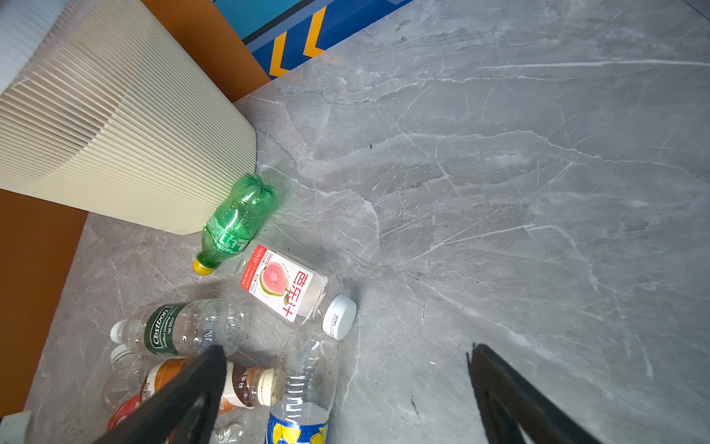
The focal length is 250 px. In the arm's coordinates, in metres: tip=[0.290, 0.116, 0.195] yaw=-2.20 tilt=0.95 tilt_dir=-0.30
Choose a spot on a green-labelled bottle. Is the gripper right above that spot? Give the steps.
Green-labelled bottle: pixel (240, 215)
Spot straight below the gripper: (420, 341)
Offset right in the picture ≈ -0.211 m
Offset up in the picture ≈ 0.146 m
Picture right, in the arm's axes = (cos(yaw), sin(yaw)) = (cos(-2.20), sin(-2.20)) = (-0.589, -0.808)
Picture up, in the arm's axes = (-sin(yaw), cos(yaw)) = (0.808, -0.589)
Move = offset right · picture right + offset up · picture up = -0.211 · (-0.589, -0.808) + 0.146 · (0.808, -0.589) = (0.242, 0.084) m
New position = tip + move = (0.290, 0.116) + (0.242, 0.084) = (0.532, 0.200) m
Distance to move = √(0.242² + 0.084²) = 0.256 m
Lined up (within 0.02 m)? 0.256 ≥ 0.02, so no
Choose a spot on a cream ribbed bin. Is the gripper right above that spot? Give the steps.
Cream ribbed bin: pixel (127, 141)
Spot straight below the gripper: (420, 341)
Offset right in the picture ≈ -0.254 m
Offset up in the picture ≈ 0.184 m
Picture right, in the arm's axes = (cos(yaw), sin(yaw)) = (cos(-2.20), sin(-2.20)) = (-0.589, -0.808)
Picture up, in the arm's axes = (-sin(yaw), cos(yaw)) = (0.808, -0.589)
Move = offset right · picture right + offset up · picture up = -0.254 · (-0.589, -0.808) + 0.184 · (0.808, -0.589) = (0.298, 0.097) m
New position = tip + move = (0.290, 0.116) + (0.298, 0.097) = (0.588, 0.213) m
Distance to move = √(0.298² + 0.097²) = 0.313 m
Lined up (within 0.02 m)? 0.313 ≥ 0.02, so no
